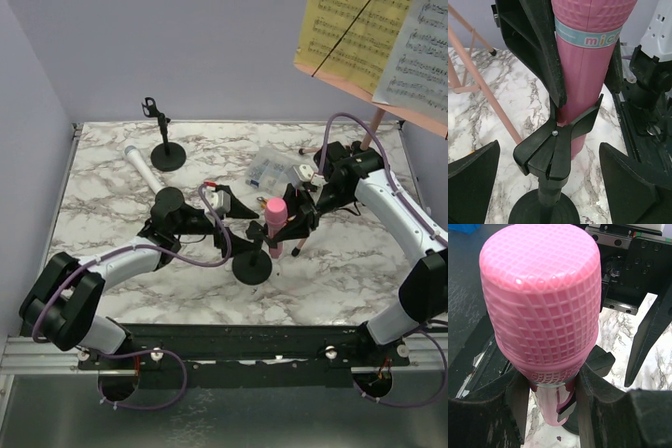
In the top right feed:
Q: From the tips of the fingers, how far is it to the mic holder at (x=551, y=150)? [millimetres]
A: 19
